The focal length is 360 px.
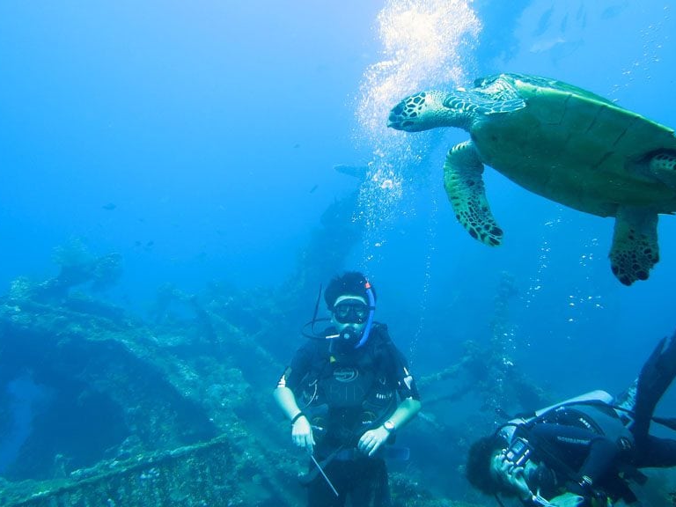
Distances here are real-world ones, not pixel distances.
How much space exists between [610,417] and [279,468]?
21.7 feet

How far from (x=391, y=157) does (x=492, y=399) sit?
1750 cm

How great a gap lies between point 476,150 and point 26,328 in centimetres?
1425

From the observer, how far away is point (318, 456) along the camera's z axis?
14.1 feet

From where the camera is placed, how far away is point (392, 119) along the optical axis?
4.01 m

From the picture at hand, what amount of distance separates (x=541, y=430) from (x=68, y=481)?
7.31 metres

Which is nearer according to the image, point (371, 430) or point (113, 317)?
point (371, 430)

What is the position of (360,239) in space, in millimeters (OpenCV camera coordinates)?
(1360, -757, 19785)

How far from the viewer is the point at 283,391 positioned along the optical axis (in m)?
4.54

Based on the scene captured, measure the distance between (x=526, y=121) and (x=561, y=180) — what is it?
0.85 metres

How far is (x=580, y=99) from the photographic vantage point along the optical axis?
2472 mm

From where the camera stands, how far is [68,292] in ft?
51.8

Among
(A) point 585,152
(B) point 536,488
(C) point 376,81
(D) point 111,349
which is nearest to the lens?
(A) point 585,152

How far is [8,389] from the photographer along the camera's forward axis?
42.9ft

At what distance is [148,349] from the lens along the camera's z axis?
11.5 m

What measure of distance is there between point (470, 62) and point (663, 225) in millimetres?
81170

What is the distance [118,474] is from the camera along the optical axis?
20.3 feet

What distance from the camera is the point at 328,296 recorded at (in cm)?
527

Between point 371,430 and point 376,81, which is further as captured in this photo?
point 376,81

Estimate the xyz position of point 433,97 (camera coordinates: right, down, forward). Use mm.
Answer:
(1042, -1671, 3773)

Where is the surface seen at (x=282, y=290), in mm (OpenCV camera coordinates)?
(-2731, 1942, 19086)

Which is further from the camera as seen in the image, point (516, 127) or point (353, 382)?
point (353, 382)

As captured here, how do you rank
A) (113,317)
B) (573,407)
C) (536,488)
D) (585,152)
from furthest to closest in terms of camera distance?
(113,317) → (573,407) → (536,488) → (585,152)
